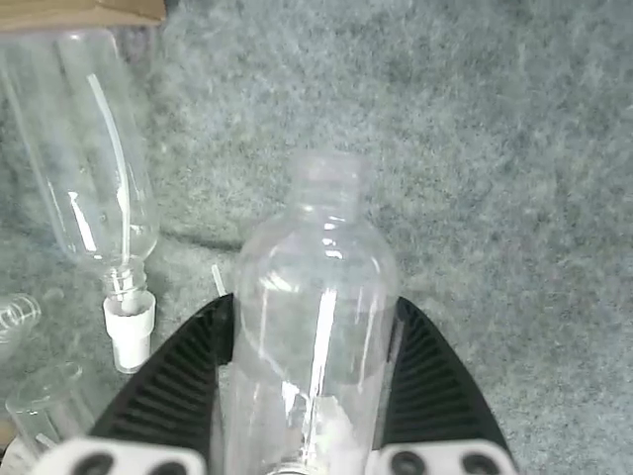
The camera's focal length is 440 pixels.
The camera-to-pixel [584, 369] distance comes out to 238 mm.
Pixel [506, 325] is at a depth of 231 mm.
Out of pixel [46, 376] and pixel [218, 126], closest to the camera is pixel [218, 126].
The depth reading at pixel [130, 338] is 222 mm.
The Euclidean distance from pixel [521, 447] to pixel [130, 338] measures 222 mm.
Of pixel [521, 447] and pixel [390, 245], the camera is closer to pixel [390, 245].
